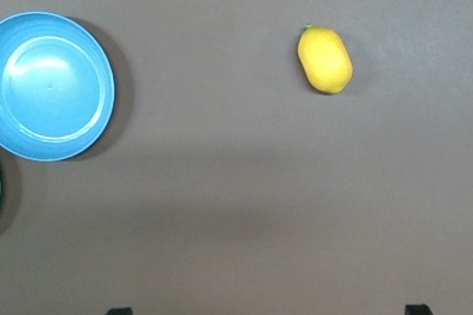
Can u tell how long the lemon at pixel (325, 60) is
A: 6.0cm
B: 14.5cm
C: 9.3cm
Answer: C
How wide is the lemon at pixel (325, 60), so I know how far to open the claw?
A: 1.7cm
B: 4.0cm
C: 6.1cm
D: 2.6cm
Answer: C
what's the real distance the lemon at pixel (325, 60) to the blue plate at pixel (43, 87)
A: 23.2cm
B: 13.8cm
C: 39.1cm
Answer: C
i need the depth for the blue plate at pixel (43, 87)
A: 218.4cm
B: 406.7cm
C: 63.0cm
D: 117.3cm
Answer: C
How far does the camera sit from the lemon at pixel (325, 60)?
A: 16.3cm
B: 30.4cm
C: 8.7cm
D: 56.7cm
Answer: D
